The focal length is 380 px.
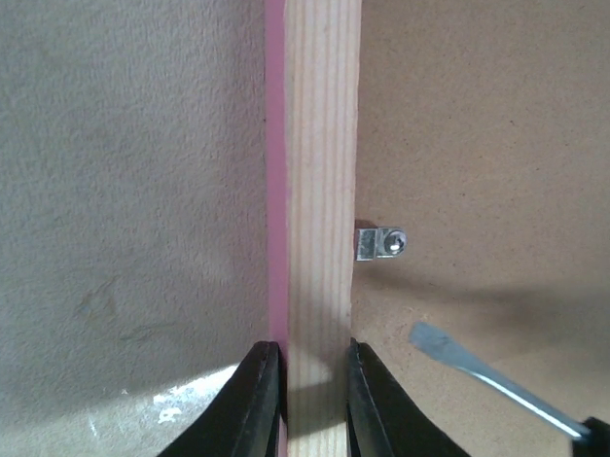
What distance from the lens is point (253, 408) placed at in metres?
0.06

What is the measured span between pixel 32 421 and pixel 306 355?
0.07 m

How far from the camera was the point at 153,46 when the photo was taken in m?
0.08

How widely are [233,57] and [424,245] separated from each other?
2.88 inches

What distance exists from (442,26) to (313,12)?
0.153 ft

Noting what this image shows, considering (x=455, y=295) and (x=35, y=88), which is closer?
(x=35, y=88)

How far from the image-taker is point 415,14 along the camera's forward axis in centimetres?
9.8

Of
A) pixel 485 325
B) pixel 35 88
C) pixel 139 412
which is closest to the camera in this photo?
pixel 35 88

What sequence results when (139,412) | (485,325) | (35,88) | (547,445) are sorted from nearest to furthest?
1. (35,88)
2. (139,412)
3. (485,325)
4. (547,445)

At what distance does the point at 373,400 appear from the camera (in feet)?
0.20

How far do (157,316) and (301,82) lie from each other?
0.06 m

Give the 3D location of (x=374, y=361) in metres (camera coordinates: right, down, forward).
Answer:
(0.014, 0.027, 0.078)

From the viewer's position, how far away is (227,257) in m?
0.10

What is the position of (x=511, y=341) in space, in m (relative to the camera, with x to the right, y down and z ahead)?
(0.074, 0.041, 0.135)

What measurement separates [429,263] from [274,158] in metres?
0.06

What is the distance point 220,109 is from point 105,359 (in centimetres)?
6.6

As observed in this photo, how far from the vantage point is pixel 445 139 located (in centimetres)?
10.9

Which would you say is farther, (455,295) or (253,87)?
(455,295)

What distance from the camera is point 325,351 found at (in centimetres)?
8.5

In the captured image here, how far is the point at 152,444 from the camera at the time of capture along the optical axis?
99 millimetres

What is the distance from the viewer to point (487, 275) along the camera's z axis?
0.11 metres

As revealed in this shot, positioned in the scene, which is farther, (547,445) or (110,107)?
(547,445)

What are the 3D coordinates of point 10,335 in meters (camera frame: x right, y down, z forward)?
(-0.065, 0.024, 0.084)
